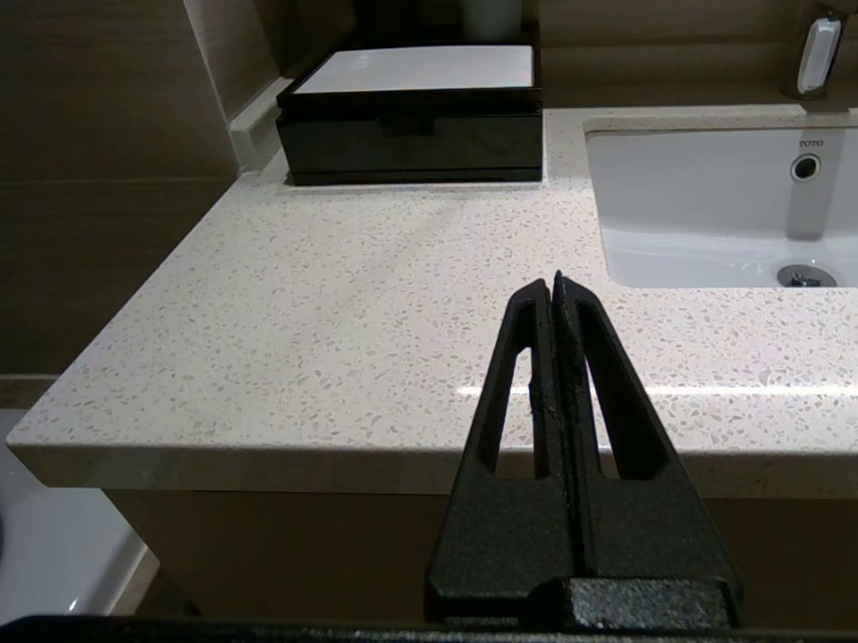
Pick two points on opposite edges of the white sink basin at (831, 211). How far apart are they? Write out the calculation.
True size ~ 15.3 cm
Endpoints: (831, 129), (831, 274)
Apparent size = 274 - 129 = 145 px
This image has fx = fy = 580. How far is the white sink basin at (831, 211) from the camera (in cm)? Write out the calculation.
Distance from the camera = focal length * true size / apparent size = 580 * 15.3 / 145 = 61.2 cm
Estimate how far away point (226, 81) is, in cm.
49.2
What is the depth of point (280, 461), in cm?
28.7
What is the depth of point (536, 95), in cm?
45.6
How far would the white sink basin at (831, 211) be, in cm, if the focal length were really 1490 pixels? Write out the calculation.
Distance from the camera = focal length * true size / apparent size = 1490 * 15.3 / 145 = 157.2 cm
